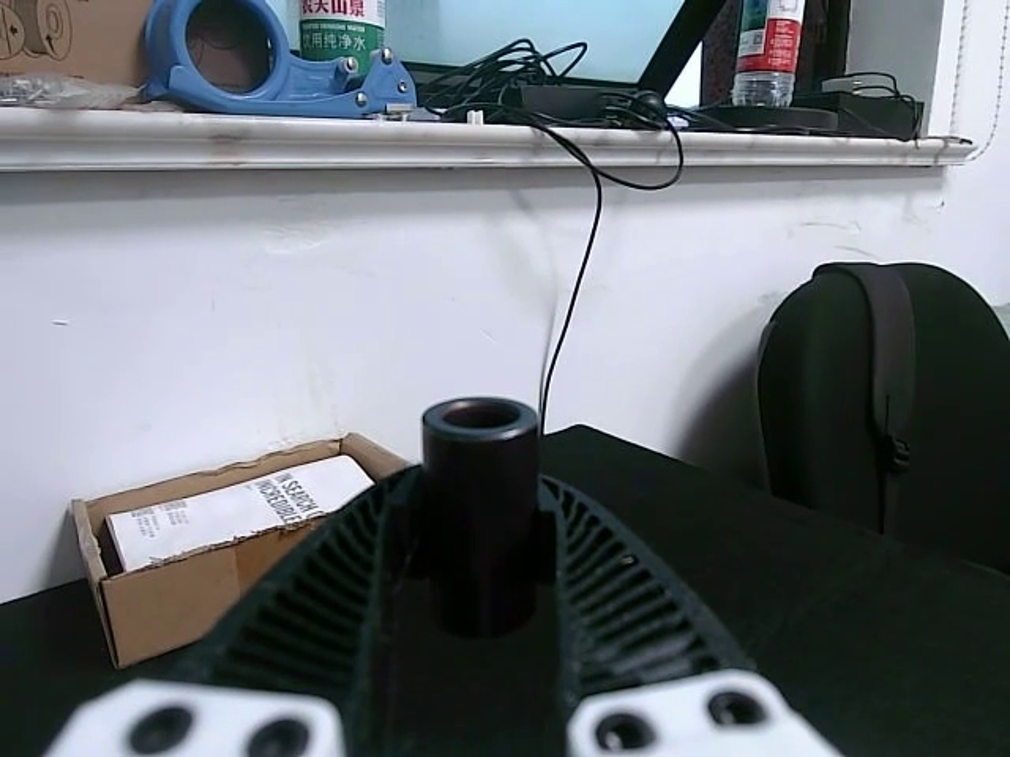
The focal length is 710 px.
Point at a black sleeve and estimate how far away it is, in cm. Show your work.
Pixel: (478, 472)
Edges: (473, 636), (480, 398)
Size in the image = √((480 − 473)² + (636 − 398)²) = 238 px
Real size ≈ 4.1 cm
Depth = focal length × real size / size in the image = 710 × 4.1 / 238 = 12.2 cm
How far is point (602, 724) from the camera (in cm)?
7.5
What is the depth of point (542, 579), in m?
0.126
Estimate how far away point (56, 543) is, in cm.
42.8
